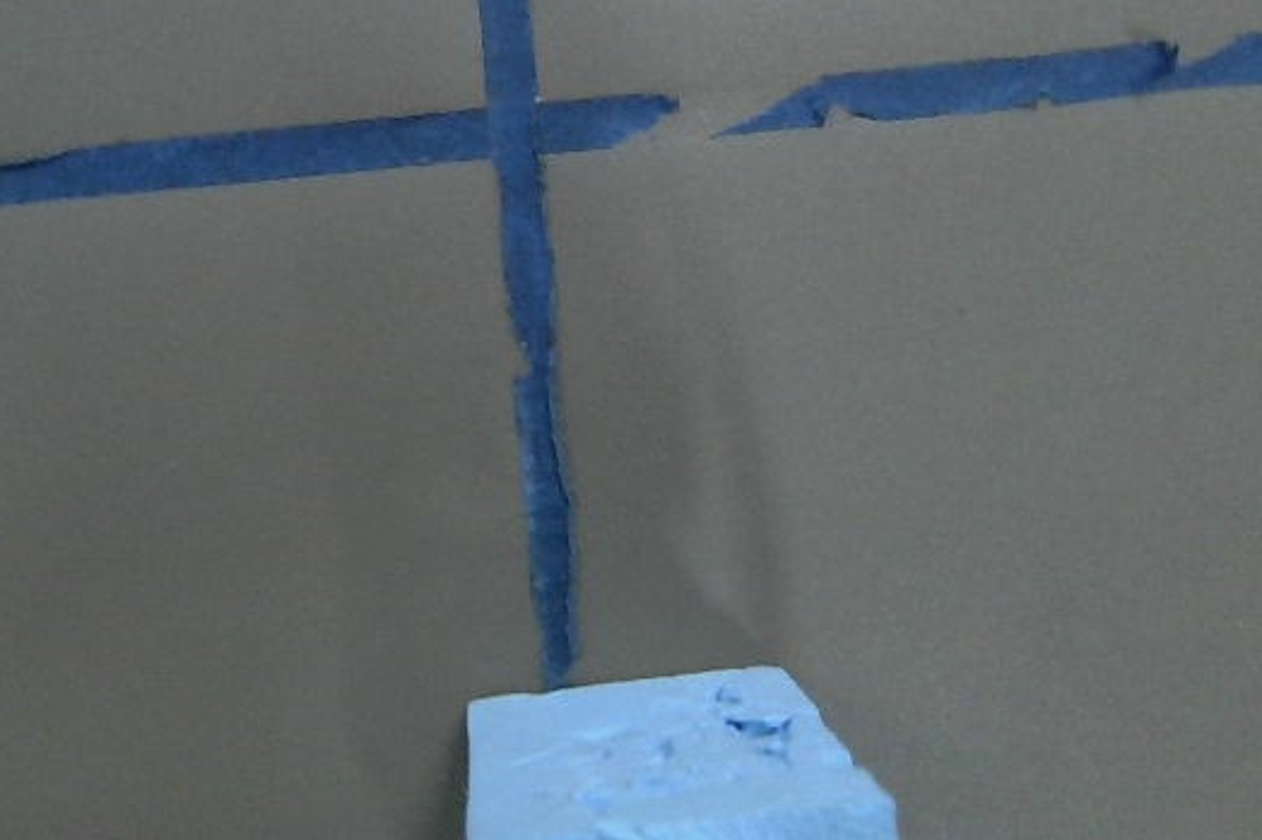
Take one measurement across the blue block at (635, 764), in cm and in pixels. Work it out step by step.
Actual span: about 6.0 cm
Edges: (470, 764), (853, 764)
Span in pixels = 853 - 470 = 383 px
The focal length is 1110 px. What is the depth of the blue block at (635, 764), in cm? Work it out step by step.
Distance from the camera = focal length * actual span / span in pixels = 1110 * 6.0 / 383 = 17.4 cm
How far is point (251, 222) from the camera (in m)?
0.217
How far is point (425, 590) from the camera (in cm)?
21.5
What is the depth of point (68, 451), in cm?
21.6
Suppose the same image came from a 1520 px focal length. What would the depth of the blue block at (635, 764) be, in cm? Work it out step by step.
Distance from the camera = focal length * actual span / span in pixels = 1520 * 6.0 / 383 = 23.8 cm
